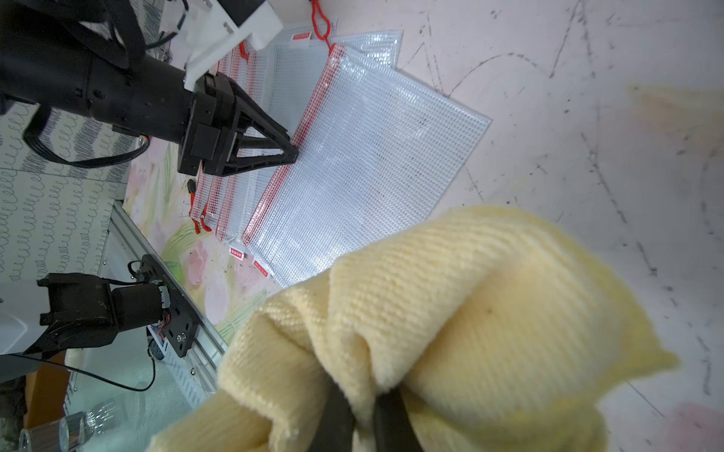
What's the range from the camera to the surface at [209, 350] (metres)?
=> Relative to the camera, the surface at [209, 350] sits at a depth of 0.373 meters.
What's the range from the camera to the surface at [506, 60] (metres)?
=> Relative to the camera, the surface at [506, 60] sits at a depth of 0.195 meters.
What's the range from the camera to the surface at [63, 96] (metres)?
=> Relative to the camera, the surface at [63, 96] sits at a depth of 0.164 meters.
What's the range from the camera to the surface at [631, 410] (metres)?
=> Relative to the camera, the surface at [631, 410] sits at a depth of 0.155 meters.
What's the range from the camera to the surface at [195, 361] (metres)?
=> Relative to the camera, the surface at [195, 361] sits at a depth of 0.385 meters.
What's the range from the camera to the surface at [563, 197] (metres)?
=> Relative to the camera, the surface at [563, 197] sits at a depth of 0.175 meters.
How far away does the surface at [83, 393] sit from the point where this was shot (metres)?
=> The scene depth at the surface at [83, 393] is 0.620 meters.
